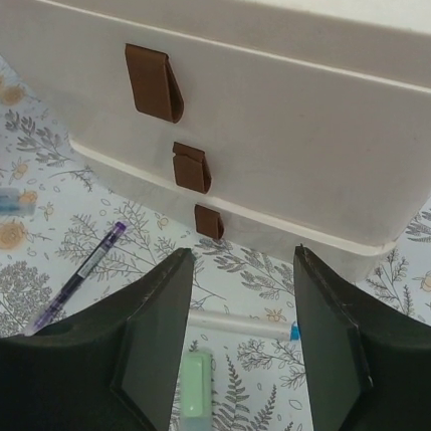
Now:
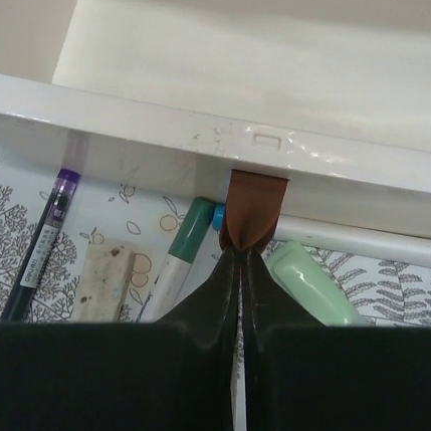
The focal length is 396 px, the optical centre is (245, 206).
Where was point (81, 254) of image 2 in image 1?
hidden
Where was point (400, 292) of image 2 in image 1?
[233, 415]
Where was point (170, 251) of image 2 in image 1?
hidden
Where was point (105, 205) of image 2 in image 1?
[91, 302]
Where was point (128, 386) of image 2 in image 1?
on the gripper
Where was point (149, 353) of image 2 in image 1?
on the gripper
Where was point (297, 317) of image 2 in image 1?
on the gripper
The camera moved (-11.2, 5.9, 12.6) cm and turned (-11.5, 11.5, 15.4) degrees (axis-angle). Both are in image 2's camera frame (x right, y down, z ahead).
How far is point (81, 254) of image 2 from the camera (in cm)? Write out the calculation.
Same point in image 1: hidden, so can't triangulate
Depth by eye ~ 19.4 cm
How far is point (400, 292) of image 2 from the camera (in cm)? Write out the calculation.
Same point in image 1: (233, 415)
Lens distortion: small
Without the rotation = (233, 415) rotated by (11.5, -11.5, -15.4) degrees = (200, 331)
Disparity in x = 200 - 400 = -200 px
Pixels from centre = 200 - 245 = -45 px
Depth = (focal length * move right - pixels from centre * move ahead) / disparity = (396 * (-11.2) - (-45) * 12.6) / (-200) = (-4435.2 - (-567)) / (-200) = -3868.2 / (-200) = 19.3 cm
